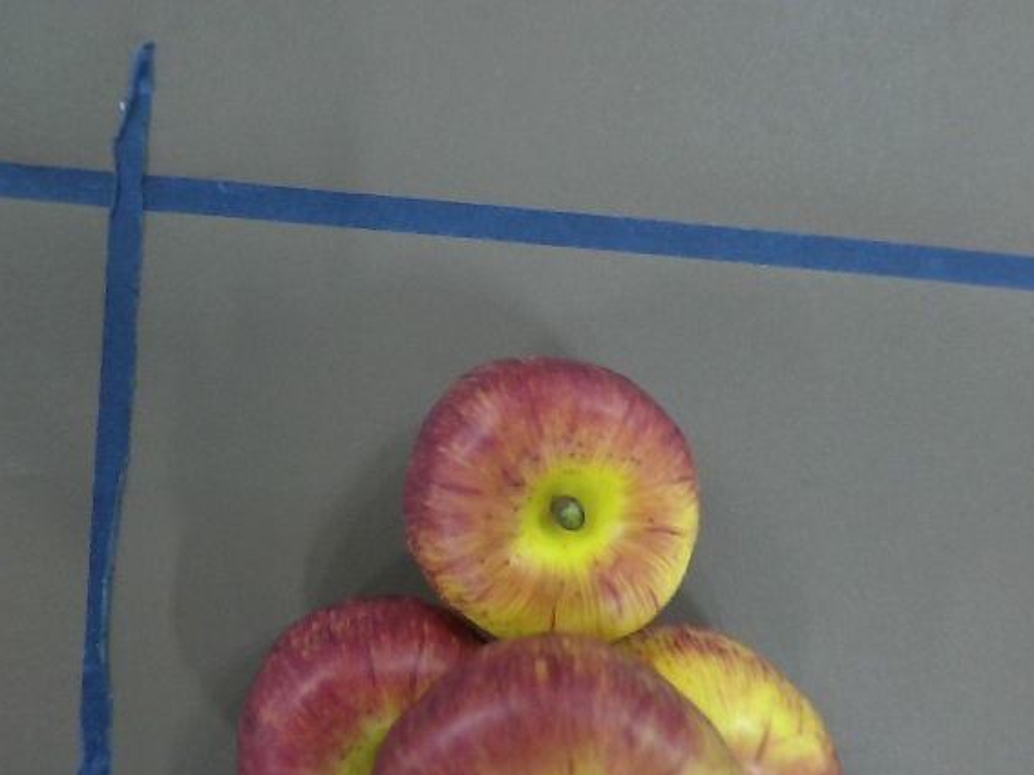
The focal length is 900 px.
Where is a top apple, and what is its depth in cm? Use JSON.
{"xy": [552, 501], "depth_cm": 18.9}
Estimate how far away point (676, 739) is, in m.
0.149
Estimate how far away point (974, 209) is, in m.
0.248
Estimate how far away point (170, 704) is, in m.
0.236
